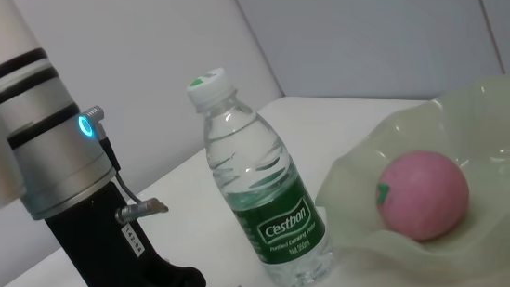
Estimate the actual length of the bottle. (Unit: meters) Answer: 0.182 m
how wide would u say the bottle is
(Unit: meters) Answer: 0.059 m
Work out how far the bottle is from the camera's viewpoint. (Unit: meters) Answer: 0.407 m
